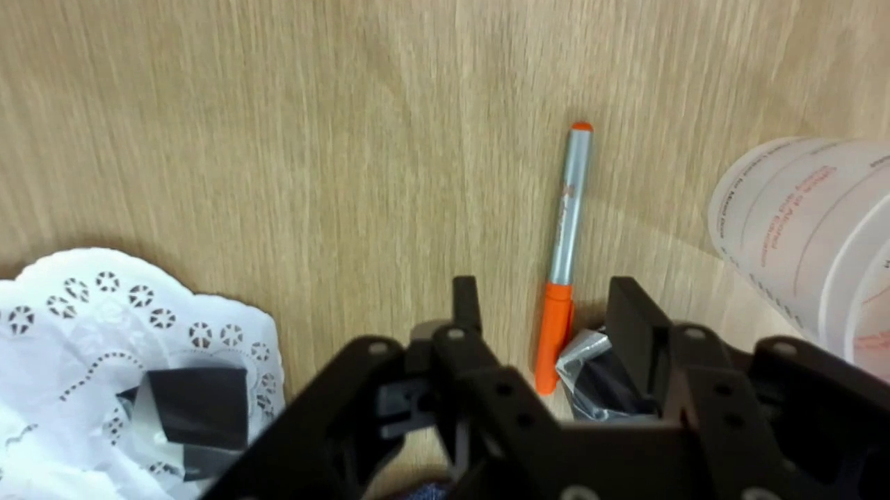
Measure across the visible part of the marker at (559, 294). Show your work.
True size ≈ 13.7 cm
Endpoints: (547, 394), (582, 122)
Size in the image = √((582 - 547)² + (394 - 122)²) = 274 px
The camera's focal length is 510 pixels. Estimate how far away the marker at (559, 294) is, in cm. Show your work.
Depth = focal length · true size / size in the image = 510 · 13.7 / 274 = 25.5 cm
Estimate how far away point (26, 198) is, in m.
0.243
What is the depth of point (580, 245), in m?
0.243
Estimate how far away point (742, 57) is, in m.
0.215
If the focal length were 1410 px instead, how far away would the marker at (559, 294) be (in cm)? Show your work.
Depth = focal length · true size / size in the image = 1410 · 13.7 / 274 = 70.5 cm
